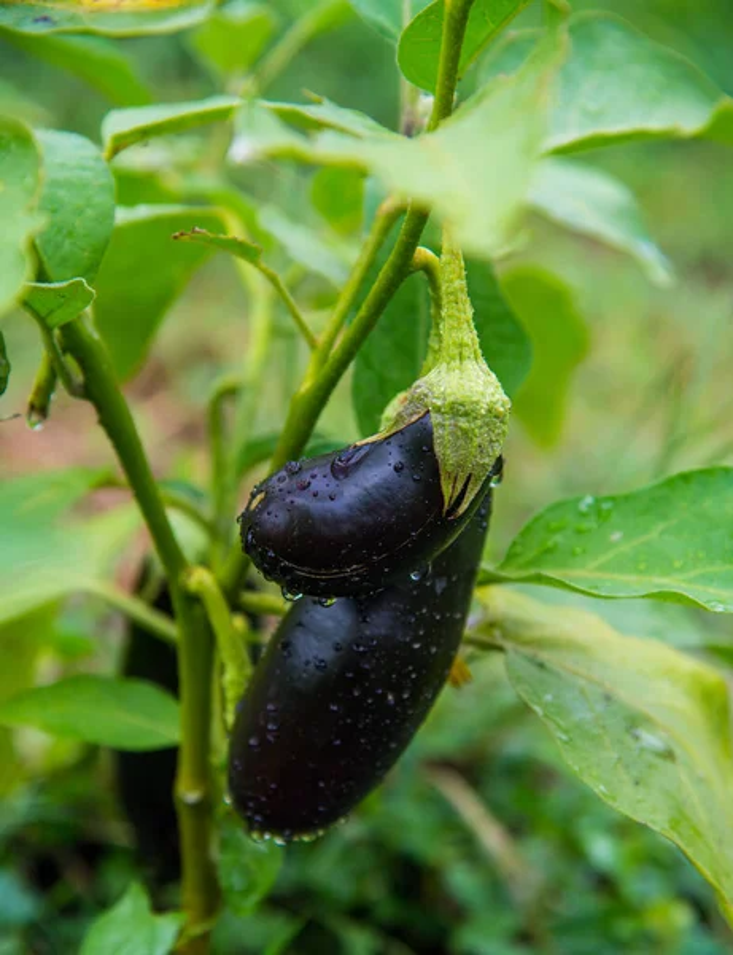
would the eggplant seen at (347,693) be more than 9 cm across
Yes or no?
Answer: no
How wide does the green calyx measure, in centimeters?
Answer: Edge to edge, the green calyx spans 3.3 cm.
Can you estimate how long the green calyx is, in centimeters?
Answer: The actual length of the green calyx is close to 7.7 cm.
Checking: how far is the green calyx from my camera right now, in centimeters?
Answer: From the viewpoint of this photo, the green calyx is 40.6 cm away.
